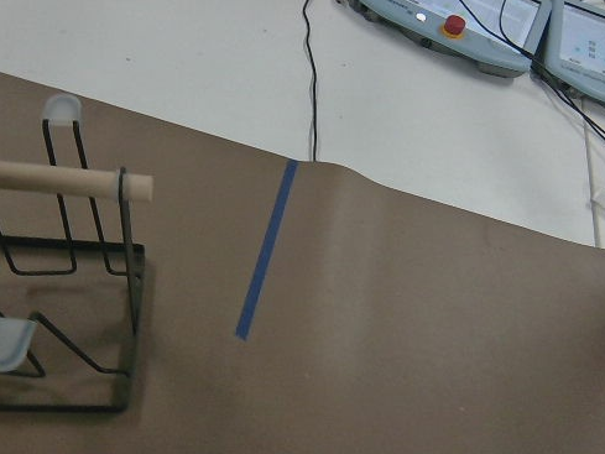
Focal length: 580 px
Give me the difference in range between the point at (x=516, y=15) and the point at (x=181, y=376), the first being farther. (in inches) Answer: 19.7 in
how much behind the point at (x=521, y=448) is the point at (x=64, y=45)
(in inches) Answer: 11.4 in
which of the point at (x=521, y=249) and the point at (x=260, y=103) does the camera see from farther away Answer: the point at (x=260, y=103)
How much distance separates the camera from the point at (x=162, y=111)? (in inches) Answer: 27.5 in
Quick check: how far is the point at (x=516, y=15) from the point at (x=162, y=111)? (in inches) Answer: 23.0 in
